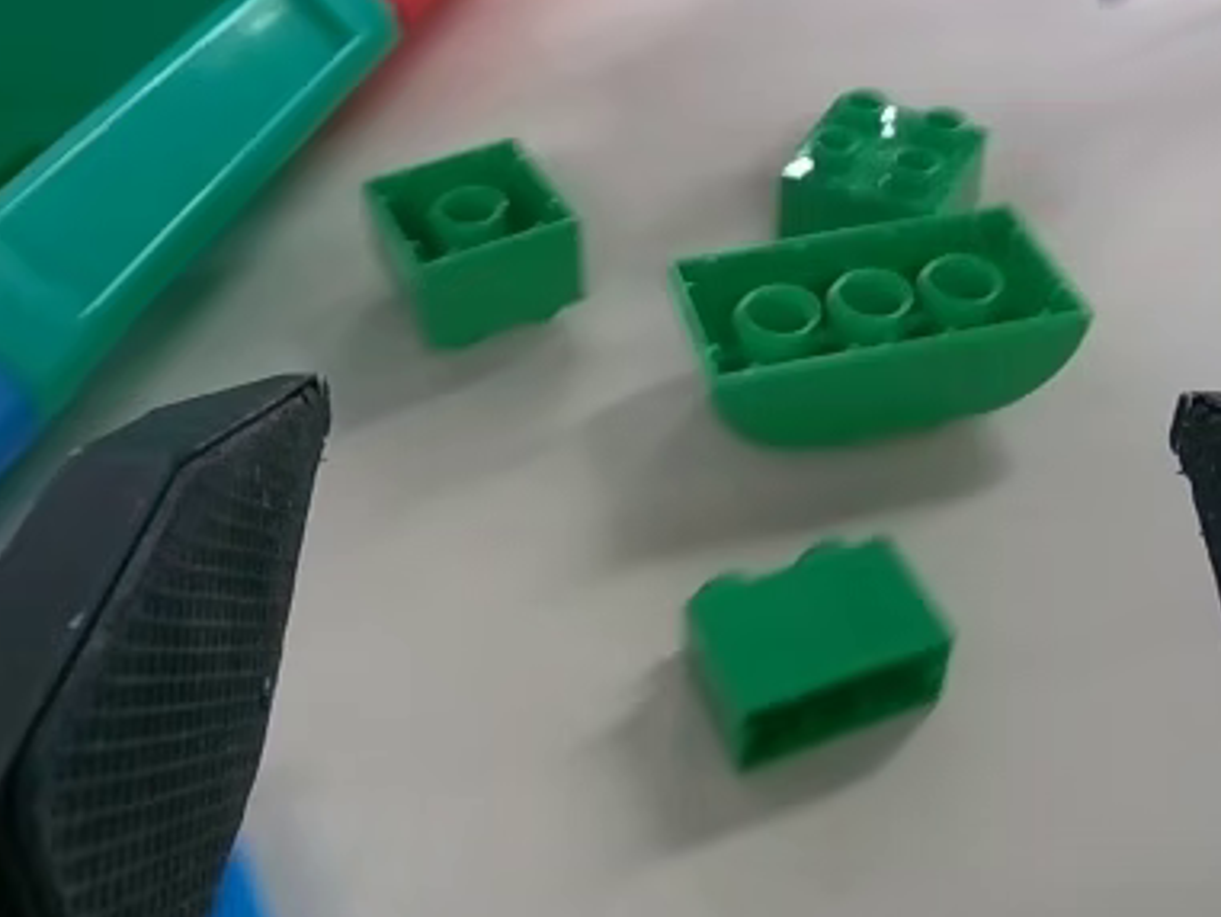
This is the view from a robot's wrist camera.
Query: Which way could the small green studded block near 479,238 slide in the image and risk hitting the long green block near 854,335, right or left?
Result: right
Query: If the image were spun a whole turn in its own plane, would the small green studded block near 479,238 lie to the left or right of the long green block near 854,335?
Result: left
